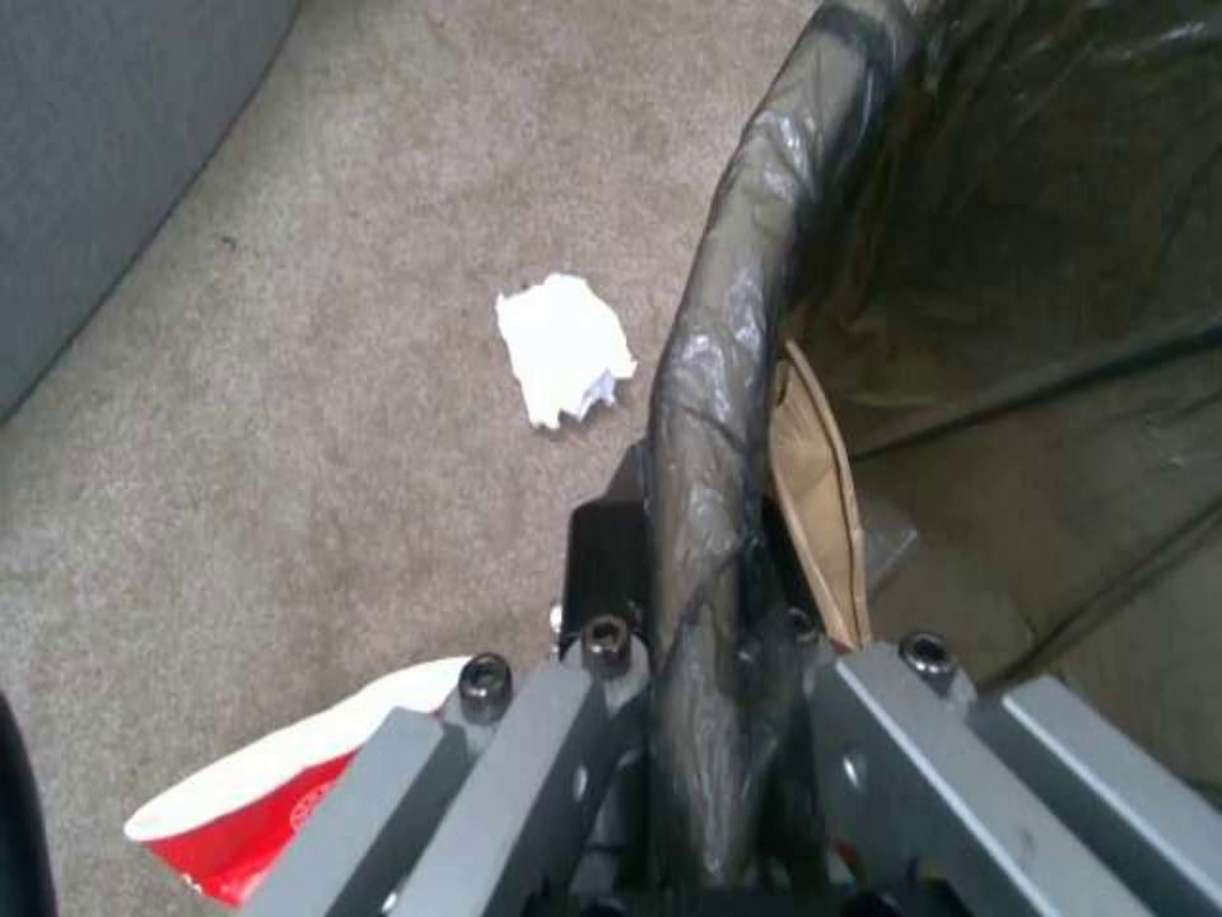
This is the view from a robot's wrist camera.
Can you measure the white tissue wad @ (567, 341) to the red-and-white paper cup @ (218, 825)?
It comes to 32 centimeters.

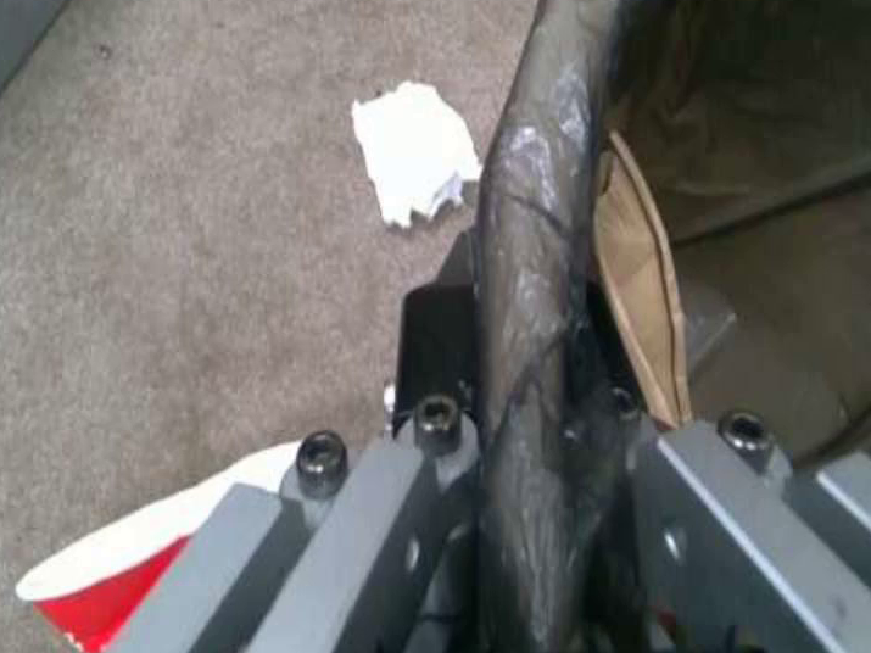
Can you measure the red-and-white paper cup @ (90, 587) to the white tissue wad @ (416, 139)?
It comes to 33 centimeters.

